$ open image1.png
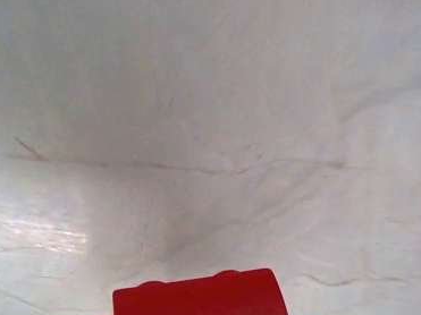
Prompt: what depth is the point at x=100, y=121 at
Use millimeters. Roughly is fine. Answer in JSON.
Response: {"result_mm": 119}

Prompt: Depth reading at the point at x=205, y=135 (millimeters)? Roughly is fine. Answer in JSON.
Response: {"result_mm": 131}

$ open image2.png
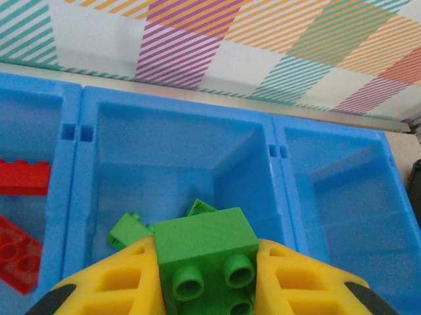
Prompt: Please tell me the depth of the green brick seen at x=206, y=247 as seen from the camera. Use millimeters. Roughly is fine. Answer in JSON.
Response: {"result_mm": 77}

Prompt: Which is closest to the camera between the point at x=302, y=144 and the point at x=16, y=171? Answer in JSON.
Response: {"result": "point at x=16, y=171"}

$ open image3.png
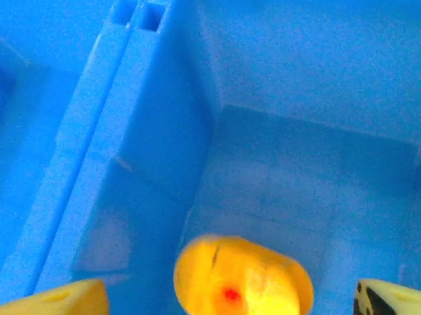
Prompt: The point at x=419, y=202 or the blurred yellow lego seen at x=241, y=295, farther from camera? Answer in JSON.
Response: {"result": "point at x=419, y=202"}

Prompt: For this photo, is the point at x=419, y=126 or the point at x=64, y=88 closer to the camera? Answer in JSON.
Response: {"result": "point at x=419, y=126"}

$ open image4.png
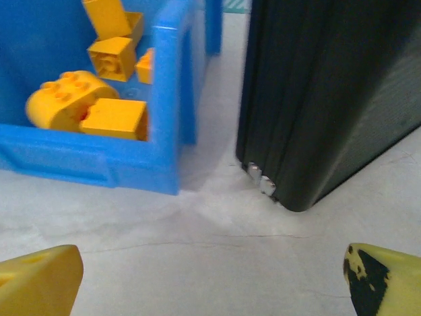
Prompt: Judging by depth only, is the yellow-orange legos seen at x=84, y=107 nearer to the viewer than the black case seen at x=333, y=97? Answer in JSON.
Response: {"result": false}

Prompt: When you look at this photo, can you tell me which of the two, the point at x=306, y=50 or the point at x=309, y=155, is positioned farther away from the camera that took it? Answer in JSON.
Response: {"result": "point at x=309, y=155"}

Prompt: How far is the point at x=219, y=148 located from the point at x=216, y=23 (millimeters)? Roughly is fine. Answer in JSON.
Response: {"result_mm": 136}

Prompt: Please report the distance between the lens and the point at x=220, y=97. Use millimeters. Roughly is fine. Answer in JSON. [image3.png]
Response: {"result_mm": 208}

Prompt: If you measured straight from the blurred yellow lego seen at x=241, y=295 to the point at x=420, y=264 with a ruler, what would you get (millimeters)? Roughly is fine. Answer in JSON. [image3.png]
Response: {"result_mm": 89}

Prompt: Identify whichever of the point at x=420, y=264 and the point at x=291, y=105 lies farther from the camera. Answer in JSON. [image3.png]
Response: {"result": "point at x=291, y=105"}

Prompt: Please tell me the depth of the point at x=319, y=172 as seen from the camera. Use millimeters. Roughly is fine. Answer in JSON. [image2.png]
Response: {"result_mm": 350}

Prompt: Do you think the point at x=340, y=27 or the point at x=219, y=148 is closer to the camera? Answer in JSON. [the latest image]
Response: {"result": "point at x=340, y=27"}

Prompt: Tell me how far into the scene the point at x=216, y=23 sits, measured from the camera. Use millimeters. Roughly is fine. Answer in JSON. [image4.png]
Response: {"result_mm": 264}

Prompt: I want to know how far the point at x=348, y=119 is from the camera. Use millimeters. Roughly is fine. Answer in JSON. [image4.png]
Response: {"result_mm": 100}

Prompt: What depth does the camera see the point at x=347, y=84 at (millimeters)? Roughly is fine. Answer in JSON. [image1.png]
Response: {"result_mm": 141}

